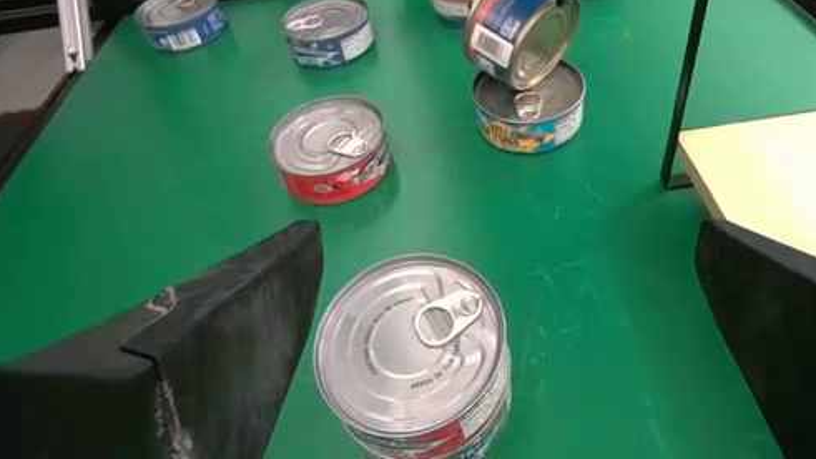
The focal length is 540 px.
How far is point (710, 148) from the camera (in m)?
0.33
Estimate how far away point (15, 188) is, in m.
0.44
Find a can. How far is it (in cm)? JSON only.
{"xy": [412, 350], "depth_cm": 23.6}
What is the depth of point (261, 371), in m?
0.08
